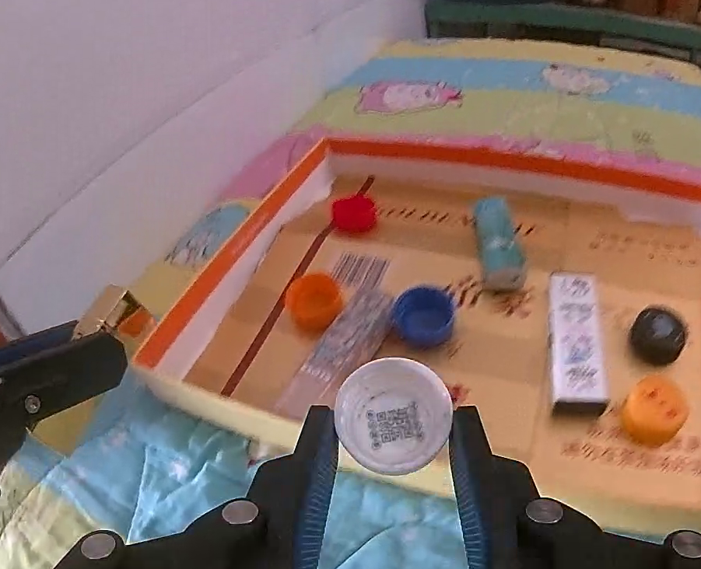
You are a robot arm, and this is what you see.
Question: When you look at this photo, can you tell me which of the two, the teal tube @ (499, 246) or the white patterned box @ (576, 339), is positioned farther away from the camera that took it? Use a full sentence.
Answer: For the teal tube @ (499, 246) versus the white patterned box @ (576, 339), the deeper object is the teal tube.

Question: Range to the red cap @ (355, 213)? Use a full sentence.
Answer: The camera sees the red cap @ (355, 213) at a depth of 30.5 cm.

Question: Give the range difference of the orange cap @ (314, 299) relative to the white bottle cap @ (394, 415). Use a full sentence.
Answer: The orange cap @ (314, 299) is farther from the camera than the white bottle cap @ (394, 415) by 14.0 cm.

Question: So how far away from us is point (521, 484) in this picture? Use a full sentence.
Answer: The z-distance from the camera to point (521, 484) is 8.6 cm.

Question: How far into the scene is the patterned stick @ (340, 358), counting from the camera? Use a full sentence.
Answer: The patterned stick @ (340, 358) appears at a camera distance of 21.2 cm.

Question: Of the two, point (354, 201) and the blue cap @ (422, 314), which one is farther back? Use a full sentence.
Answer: In terms of distance to the camera, between point (354, 201) and the blue cap @ (422, 314) the larger belongs to point (354, 201).

